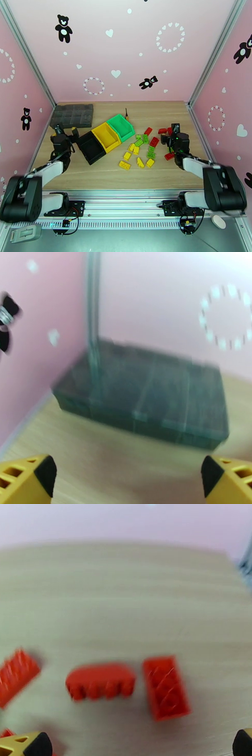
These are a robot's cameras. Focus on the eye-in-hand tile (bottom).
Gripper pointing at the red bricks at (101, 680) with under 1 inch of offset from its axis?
no

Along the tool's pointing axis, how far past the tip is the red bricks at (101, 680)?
9.0 centimeters

